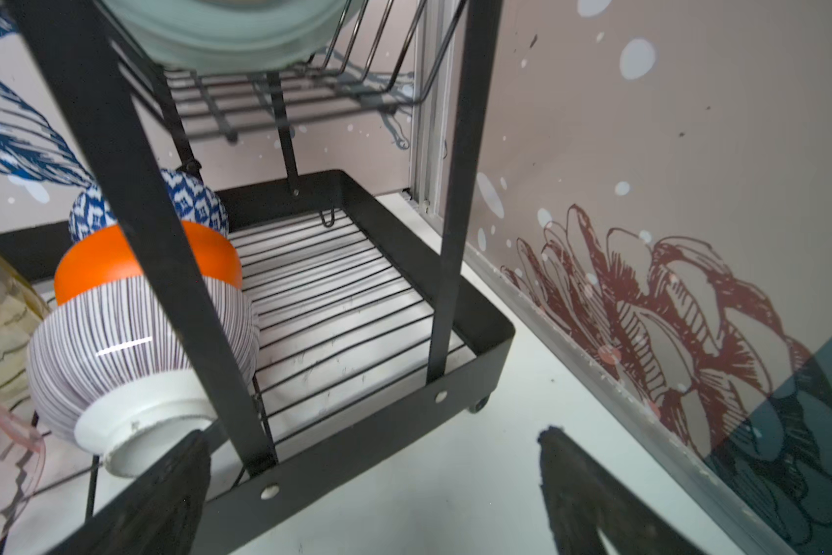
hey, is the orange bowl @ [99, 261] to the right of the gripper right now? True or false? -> false
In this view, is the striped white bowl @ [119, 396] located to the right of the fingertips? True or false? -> false
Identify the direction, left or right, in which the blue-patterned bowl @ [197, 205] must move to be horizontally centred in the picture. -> right
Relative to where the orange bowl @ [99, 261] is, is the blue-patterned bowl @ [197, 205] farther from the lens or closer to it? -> farther
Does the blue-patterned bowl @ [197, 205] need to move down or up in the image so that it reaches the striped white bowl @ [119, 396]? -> down
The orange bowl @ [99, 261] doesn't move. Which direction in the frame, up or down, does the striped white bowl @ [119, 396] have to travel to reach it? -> up
